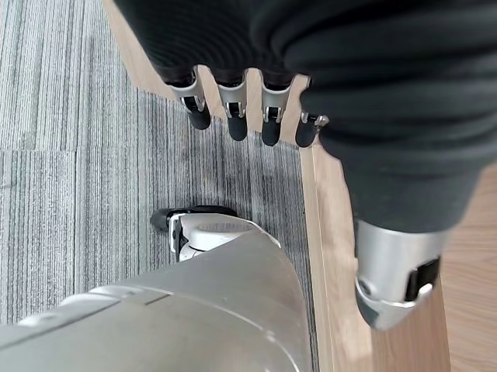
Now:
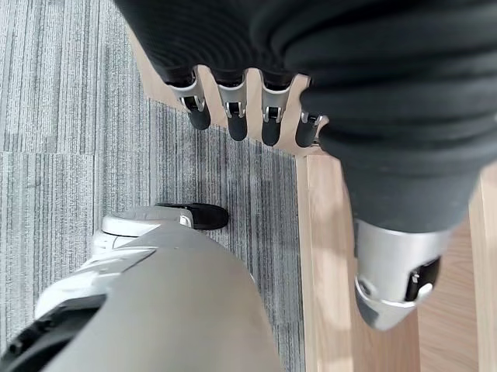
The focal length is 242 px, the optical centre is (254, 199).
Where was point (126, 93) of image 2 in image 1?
[112, 85]
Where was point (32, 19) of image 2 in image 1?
[13, 12]
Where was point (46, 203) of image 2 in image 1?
[22, 205]
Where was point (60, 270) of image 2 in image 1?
[37, 279]
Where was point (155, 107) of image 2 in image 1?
[144, 98]
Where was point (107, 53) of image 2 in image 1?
[92, 44]
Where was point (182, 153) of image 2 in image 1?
[174, 147]
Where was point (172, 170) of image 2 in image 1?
[162, 166]
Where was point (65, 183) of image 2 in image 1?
[44, 182]
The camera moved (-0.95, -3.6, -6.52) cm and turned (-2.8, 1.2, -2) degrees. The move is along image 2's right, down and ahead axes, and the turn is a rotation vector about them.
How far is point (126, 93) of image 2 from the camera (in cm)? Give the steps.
In image 1: (112, 85)
Lens distortion: small
Without the rotation = (112, 85) rotated by (2.8, -1.2, 2) degrees = (106, 63)
Shift in y = 63 - 93 = -30 px
Pixels from centre = 63 - 199 = -136 px
Depth = (focal length · move down - pixels from centre · move ahead) / shift = (242 · (-3.6) - (-136) · (-6.52)) / (-30) = (-871.2 - 886.72) / (-30) = -1757.92 / (-30) = 58.6 cm
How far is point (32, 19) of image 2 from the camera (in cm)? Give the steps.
In image 1: (13, 12)
Lens distortion: too large to triangulate
Depth by eye ≈ 53.9 cm
